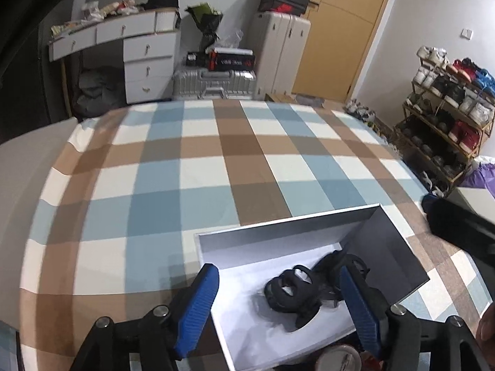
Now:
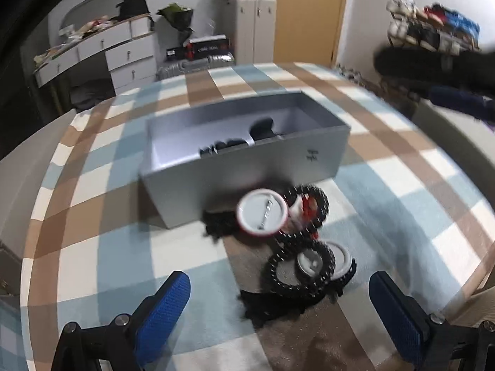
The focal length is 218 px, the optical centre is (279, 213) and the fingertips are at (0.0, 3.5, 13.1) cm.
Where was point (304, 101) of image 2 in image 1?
[376, 215]
